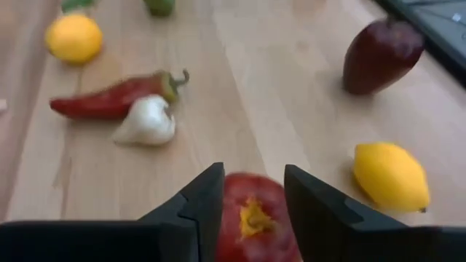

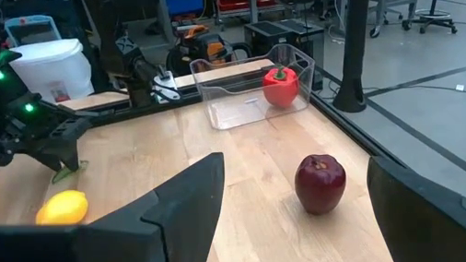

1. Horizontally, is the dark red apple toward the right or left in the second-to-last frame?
right
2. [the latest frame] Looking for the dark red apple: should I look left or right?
right
